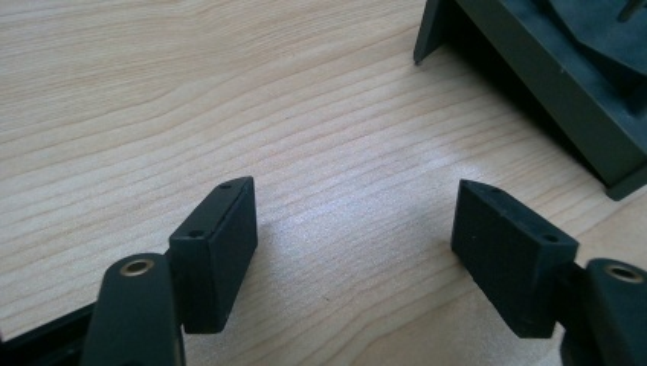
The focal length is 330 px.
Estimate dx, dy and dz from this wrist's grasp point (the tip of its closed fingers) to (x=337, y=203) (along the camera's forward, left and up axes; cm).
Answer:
(0.3, 0.5, 0.0)

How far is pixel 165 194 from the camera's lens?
11.7 cm

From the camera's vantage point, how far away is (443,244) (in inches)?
4.31

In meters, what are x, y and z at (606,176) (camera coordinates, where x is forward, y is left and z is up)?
(0.117, -0.101, 0.003)

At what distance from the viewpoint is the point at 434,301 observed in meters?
0.10

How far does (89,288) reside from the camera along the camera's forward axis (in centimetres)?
10.1

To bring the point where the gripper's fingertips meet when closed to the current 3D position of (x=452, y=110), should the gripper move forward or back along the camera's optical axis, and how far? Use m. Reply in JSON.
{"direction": "forward", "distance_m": 0.023}

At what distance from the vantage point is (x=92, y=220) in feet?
0.37

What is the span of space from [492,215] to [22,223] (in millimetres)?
146

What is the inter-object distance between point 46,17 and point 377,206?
187 millimetres

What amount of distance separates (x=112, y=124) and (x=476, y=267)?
14.0 centimetres

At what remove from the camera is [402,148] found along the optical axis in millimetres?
128

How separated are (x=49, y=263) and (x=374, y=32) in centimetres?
16.0

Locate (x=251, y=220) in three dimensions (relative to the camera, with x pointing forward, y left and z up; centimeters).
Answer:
(8.9, 1.9, -1.0)

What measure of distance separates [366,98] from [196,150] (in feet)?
0.24

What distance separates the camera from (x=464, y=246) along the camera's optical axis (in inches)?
3.60

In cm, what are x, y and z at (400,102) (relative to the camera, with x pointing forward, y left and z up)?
(13.9, -3.2, 3.4)

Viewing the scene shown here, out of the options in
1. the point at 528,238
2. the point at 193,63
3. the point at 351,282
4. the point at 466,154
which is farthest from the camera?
the point at 193,63

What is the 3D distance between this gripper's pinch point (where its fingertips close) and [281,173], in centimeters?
2.9

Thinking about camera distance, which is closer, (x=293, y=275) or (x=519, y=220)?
(x=519, y=220)

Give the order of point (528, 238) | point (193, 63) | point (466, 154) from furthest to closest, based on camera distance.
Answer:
point (193, 63) → point (466, 154) → point (528, 238)

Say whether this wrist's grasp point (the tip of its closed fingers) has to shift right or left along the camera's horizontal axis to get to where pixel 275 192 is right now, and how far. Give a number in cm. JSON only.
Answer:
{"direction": "left", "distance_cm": 2.7}

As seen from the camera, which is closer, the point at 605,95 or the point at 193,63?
the point at 605,95

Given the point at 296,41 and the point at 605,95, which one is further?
the point at 296,41

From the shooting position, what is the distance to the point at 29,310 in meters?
0.10

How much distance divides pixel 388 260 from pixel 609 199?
8.4cm

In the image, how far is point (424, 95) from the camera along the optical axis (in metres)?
0.14
